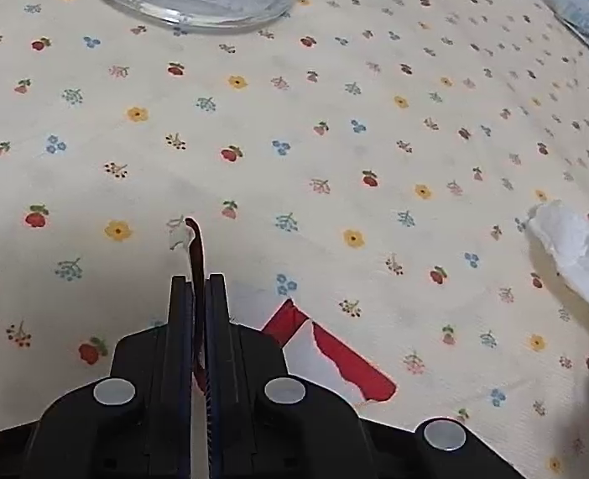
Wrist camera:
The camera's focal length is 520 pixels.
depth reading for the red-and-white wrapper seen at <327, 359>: 15.7 centimeters
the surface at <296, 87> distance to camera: 21.6 centimeters
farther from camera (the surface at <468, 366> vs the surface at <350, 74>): the surface at <350, 74>
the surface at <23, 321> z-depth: 12.6 centimeters
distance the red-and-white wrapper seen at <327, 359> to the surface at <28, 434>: 9.9 centimeters
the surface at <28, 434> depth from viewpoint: 7.3 centimeters
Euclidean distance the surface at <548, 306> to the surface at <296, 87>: 14.7 centimeters
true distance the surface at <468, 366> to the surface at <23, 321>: 14.6 centimeters
